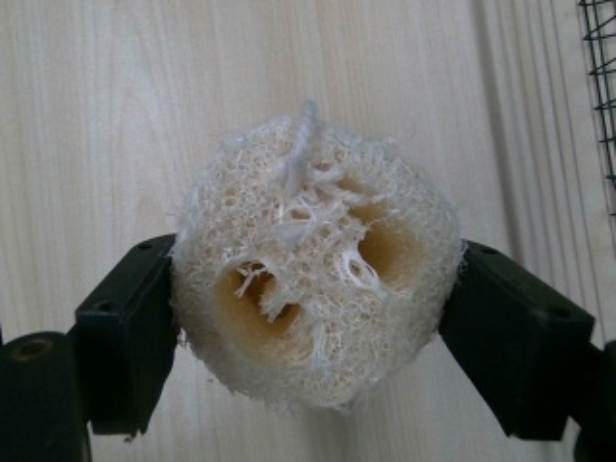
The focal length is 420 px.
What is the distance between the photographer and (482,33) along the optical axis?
16.7 centimetres

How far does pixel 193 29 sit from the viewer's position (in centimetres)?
16.5

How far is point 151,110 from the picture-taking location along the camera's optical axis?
0.165 meters

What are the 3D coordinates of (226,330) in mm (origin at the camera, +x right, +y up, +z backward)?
(-15, -18, -73)

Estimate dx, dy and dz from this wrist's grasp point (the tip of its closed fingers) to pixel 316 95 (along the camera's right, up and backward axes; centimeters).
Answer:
(0.5, 6.0, -5.3)

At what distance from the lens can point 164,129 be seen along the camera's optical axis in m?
0.165

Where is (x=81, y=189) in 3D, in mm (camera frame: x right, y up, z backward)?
(-93, 17, -164)

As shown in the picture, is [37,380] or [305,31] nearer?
[37,380]

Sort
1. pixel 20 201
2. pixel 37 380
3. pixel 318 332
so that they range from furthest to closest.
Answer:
pixel 20 201 → pixel 318 332 → pixel 37 380

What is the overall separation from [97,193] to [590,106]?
0.638 feet

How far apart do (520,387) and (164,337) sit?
6.2cm

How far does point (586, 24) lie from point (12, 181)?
0.235m

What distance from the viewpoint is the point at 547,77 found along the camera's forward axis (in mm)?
167

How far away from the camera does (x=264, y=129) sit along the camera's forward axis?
0.220 ft

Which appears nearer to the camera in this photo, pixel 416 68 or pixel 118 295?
pixel 118 295

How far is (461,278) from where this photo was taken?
84mm

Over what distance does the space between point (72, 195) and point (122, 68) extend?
0.184 ft

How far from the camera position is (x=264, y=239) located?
0.069 metres

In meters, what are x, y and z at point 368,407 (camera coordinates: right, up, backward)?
(0.023, -0.068, -0.164)

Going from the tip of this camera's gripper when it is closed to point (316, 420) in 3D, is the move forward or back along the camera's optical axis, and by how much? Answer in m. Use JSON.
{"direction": "forward", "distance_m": 0.051}

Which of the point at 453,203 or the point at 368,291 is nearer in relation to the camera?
the point at 368,291

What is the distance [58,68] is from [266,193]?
15.0 centimetres

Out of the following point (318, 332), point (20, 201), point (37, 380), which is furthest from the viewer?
point (20, 201)

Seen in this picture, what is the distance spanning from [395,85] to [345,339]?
4.82 inches

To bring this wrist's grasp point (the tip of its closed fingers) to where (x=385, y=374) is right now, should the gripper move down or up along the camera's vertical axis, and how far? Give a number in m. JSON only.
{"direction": "down", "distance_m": 0.019}

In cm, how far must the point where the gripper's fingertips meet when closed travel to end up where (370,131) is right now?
7.4

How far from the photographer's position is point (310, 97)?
0.544 feet
